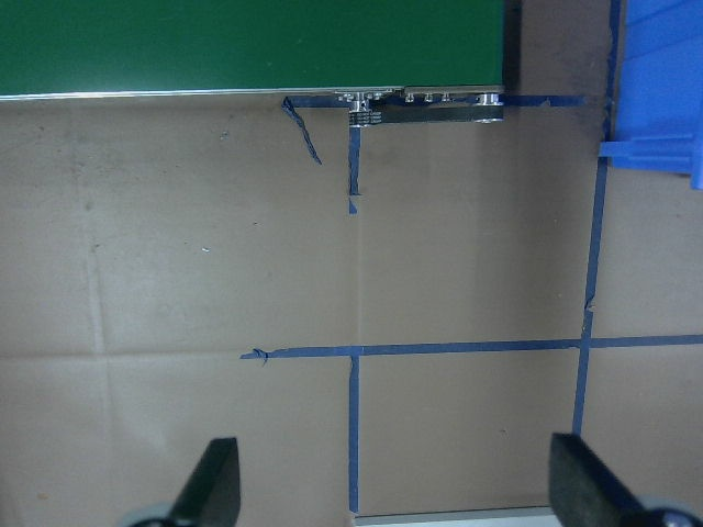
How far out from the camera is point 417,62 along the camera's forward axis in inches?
15.39

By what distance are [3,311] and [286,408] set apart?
0.944 feet

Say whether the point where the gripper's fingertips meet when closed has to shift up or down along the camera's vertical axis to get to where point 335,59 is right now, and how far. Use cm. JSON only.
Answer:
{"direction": "up", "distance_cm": 21.2}

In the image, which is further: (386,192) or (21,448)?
(21,448)

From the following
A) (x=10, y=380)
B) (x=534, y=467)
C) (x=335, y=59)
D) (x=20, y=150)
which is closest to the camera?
(x=335, y=59)

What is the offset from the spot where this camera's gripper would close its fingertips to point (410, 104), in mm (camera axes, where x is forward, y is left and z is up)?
(252, -34, 186)

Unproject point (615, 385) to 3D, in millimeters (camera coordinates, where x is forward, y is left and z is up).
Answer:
(543, -279, -130)

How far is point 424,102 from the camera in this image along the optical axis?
41.0 centimetres

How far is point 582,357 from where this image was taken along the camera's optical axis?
0.534 m

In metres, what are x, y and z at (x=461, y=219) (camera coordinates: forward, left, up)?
(0.495, -0.105, 0.043)

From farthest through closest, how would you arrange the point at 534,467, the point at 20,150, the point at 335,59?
the point at 534,467 > the point at 20,150 > the point at 335,59

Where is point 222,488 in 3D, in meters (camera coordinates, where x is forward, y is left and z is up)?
(0.128, 0.033, -0.056)

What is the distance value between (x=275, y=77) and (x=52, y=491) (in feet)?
1.570

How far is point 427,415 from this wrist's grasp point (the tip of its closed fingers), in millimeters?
396

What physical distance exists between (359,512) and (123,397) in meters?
0.277

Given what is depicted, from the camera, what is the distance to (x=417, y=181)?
485 mm

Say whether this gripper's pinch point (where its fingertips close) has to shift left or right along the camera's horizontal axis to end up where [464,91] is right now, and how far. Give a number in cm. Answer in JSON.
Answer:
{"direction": "right", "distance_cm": 7.3}

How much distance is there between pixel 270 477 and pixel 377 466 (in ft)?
0.372

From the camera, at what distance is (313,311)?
0.506 metres

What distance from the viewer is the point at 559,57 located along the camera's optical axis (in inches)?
18.47

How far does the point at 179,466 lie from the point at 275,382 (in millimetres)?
137

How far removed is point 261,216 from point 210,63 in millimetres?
147

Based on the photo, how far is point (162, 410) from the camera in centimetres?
51.8

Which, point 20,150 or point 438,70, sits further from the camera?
point 20,150

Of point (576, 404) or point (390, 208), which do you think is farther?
point (576, 404)

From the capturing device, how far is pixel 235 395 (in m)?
0.520

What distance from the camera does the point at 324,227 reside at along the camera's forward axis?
489 millimetres
